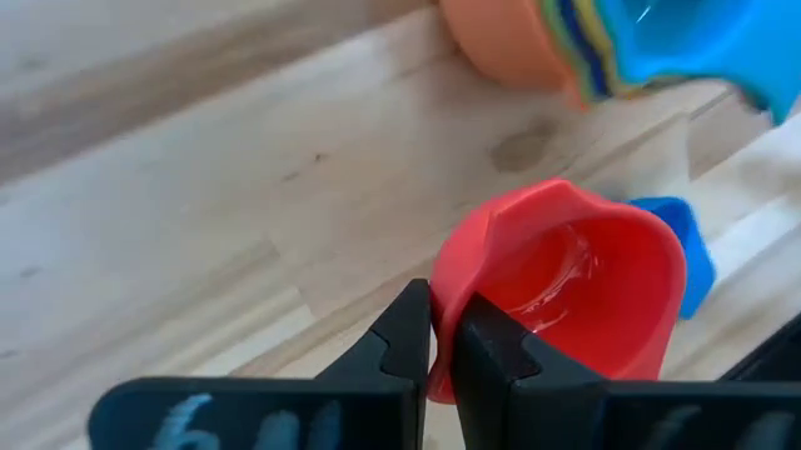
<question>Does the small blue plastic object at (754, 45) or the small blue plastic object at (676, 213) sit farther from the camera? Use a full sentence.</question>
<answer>From the camera's viewpoint, the farther of the small blue plastic object at (754, 45) and the small blue plastic object at (676, 213) is the small blue plastic object at (676, 213).</answer>
